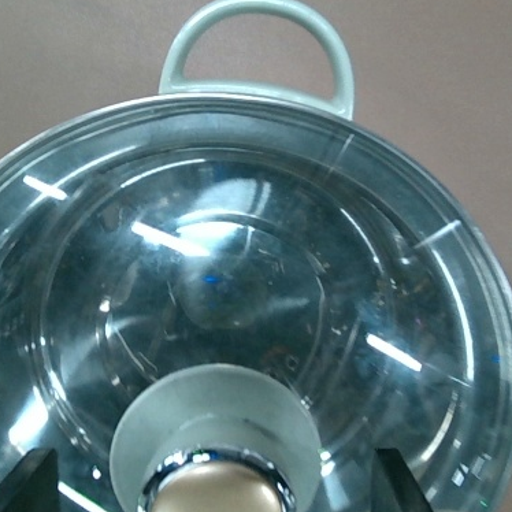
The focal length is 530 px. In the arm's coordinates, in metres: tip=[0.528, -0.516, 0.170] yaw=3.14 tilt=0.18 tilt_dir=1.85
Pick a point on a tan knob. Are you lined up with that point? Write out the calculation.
Tan knob: at (215, 509)
Where the gripper would land: (216, 459)
Gap right in the image: about 0.000 m
Gap up in the image: about -0.003 m
Image right, in the arm's axes = (cos(yaw), sin(yaw)) = (cos(3.14), sin(3.14)) = (-1.000, 0.002)
Image up, in the arm's axes = (-sin(yaw), cos(yaw)) = (-0.002, -1.000)
Move = gap right * image right + gap up * image up = 0.000 * (-1.000, 0.002) + (-0.003) * (-0.002, -1.000) = (0.000, 0.003) m
New position = tip + move = (0.528, -0.516) + (0.000, 0.003) = (0.528, -0.513) m
Distance to move = sqrt(0.000^2 + 0.003^2) = 0.003 m
Lined up (within 0.02 m)? 0.003 < 0.02, so yes
